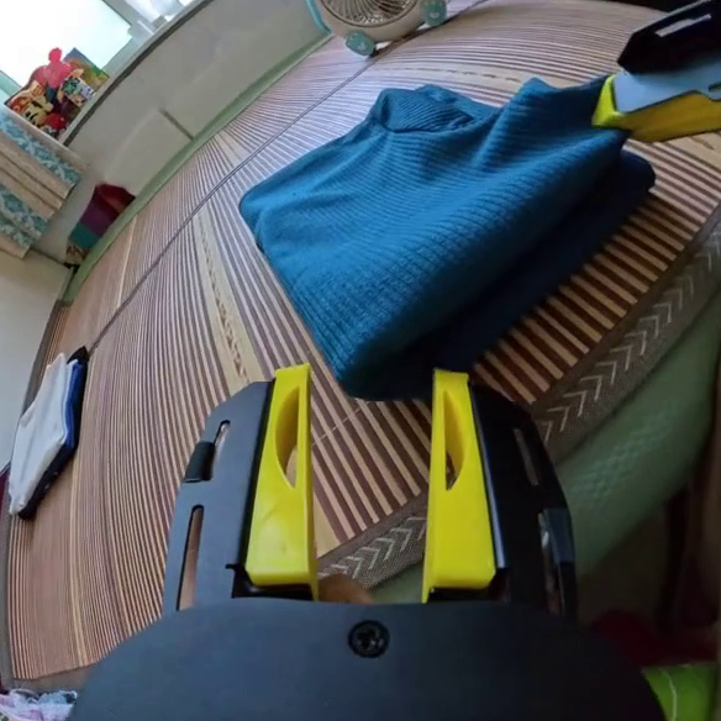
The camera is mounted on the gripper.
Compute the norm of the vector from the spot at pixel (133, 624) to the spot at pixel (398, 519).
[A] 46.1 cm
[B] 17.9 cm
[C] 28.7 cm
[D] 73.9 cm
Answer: [A] 46.1 cm
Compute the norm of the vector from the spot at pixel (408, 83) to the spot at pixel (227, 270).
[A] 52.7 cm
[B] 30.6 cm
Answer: [A] 52.7 cm
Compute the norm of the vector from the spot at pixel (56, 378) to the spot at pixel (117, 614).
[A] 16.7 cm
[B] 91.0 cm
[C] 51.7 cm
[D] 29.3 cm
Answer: [B] 91.0 cm
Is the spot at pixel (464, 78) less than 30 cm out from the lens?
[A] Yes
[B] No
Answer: [B] No
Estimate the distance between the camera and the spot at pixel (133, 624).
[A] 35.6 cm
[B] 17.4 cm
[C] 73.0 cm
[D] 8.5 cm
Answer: [A] 35.6 cm
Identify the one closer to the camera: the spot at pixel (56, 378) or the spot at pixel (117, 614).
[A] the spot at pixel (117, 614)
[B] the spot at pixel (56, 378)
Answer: [A] the spot at pixel (117, 614)
